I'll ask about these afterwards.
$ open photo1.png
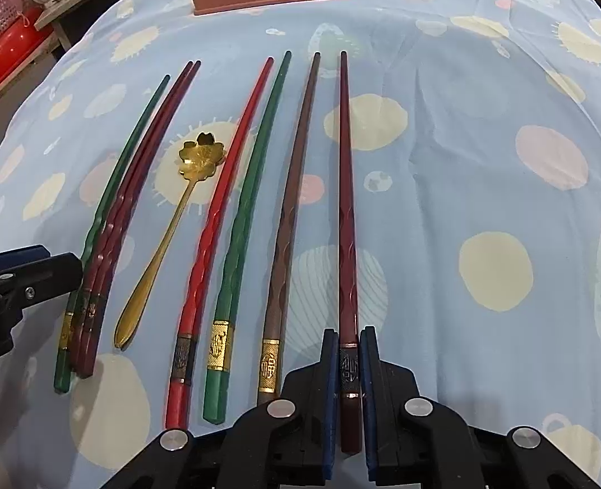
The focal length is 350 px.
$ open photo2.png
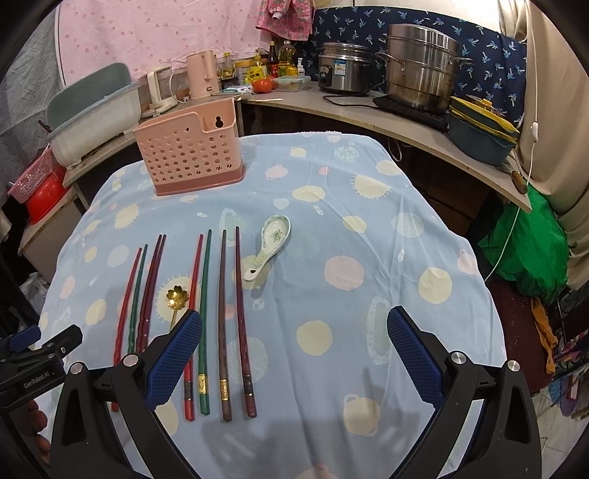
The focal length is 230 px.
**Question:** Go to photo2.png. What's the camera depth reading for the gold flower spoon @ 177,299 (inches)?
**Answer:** The estimated depth of the gold flower spoon @ 177,299 from the camera is 9.2 inches.

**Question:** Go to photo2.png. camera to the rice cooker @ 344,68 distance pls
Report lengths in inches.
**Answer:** Measured from the camera, the rice cooker @ 344,68 is 29.2 inches away.

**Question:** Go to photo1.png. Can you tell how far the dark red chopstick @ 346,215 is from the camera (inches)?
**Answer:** Relative to the camera, the dark red chopstick @ 346,215 sits at a depth of 6.0 inches.

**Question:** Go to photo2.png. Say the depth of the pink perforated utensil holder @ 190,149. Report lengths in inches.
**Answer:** Relative to the camera, the pink perforated utensil holder @ 190,149 sits at a depth of 13.0 inches.

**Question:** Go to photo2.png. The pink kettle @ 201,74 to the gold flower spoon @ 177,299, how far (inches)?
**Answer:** As the crow flies, the pink kettle @ 201,74 to the gold flower spoon @ 177,299 is 41.2 inches.

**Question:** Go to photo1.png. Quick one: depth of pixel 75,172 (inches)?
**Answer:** The camera sees pixel 75,172 at a depth of 8.5 inches.

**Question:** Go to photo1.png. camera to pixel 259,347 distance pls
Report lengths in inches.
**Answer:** Pixel 259,347 has a depth from the camera of 5.2 inches.

